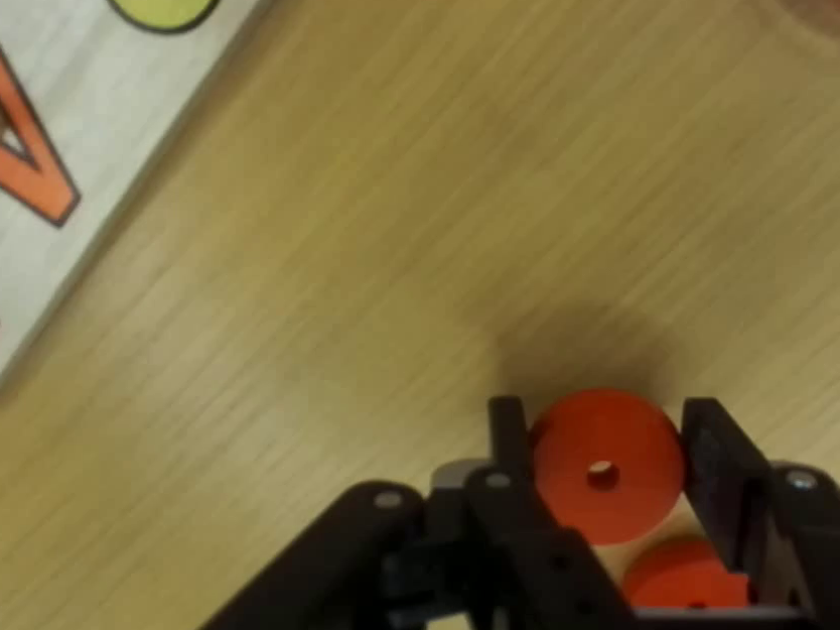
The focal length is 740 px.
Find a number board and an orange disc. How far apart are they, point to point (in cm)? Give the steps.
Number board: pixel (91, 50), depth ≈ 13.6 cm
Orange disc: pixel (605, 444), depth ≈ 15.7 cm
Offset across the image ≈ 12.4 cm
Depth offset = 15.7 - 13.6 = 2.1 cm
Total distance = sqrt(offset across the image^2 + depth offset^2) = sqrt(12.4^2 + 2.1^2) = 12.6 cm
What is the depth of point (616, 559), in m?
0.202
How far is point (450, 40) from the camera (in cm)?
14.8
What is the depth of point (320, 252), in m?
0.164
